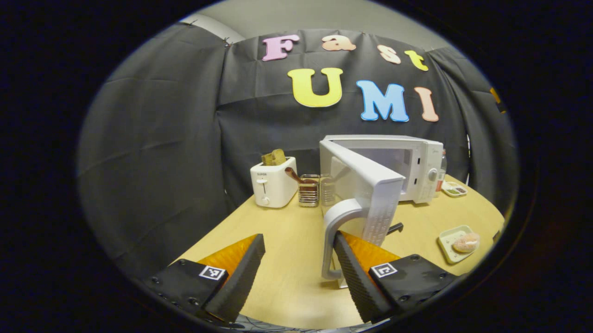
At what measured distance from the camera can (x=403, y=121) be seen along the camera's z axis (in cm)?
74.3

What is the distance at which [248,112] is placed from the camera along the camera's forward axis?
82.8cm

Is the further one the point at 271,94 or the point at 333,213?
the point at 271,94

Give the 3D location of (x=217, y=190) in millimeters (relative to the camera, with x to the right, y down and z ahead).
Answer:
(-497, 152, 843)

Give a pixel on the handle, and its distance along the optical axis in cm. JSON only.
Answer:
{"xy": [331, 231], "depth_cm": 12.4}

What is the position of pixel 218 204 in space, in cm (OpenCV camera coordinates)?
(-50.0, 26.1, 84.3)

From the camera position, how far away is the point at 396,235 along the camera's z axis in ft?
1.005

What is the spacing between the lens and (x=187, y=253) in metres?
0.265

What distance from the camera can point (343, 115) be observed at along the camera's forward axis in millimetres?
810

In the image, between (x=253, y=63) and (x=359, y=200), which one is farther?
(x=253, y=63)

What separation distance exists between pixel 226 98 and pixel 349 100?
0.792 meters

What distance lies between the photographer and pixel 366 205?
0.368ft

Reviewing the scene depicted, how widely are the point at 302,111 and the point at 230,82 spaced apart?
1.891ft

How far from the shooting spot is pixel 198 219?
0.696m

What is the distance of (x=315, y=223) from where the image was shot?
44.4 centimetres

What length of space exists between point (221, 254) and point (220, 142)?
0.921 metres

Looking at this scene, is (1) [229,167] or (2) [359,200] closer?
(2) [359,200]

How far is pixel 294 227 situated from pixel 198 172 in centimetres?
64.6
